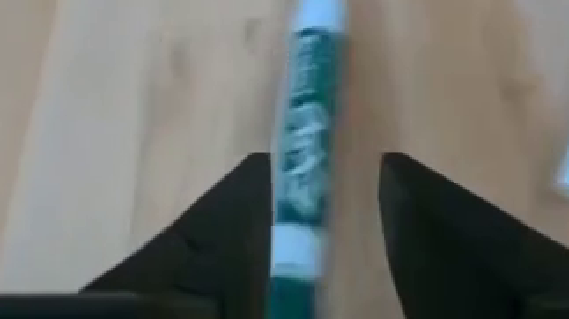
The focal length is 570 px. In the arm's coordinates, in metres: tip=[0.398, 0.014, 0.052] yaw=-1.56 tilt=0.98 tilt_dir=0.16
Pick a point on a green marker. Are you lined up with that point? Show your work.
Green marker: pixel (302, 141)
Where the gripper would land if lowered straight down: (363, 274)
Error right in the picture ≈ -0.013 m
Error up in the picture ≈ 0.033 m
Picture right, in the arm's axes = (cos(yaw), sin(yaw)) = (cos(-1.56), sin(-1.56)) = (0.011, -1.000)
Picture up, in the arm's axes = (-sin(yaw), cos(yaw)) = (1.000, 0.011)
Move = error right × picture right + error up × picture up = -0.013 × (0.011, -1.000) + 0.033 × (1.000, 0.011) = (0.033, 0.013) m
New position = tip + move = (0.398, 0.014) + (0.033, 0.013) = (0.431, 0.027) m
Length of the move = √(0.033² + 0.013²) = 0.035 m
Lined up (within 0.02 m)? 0.035 ≥ 0.02, so no
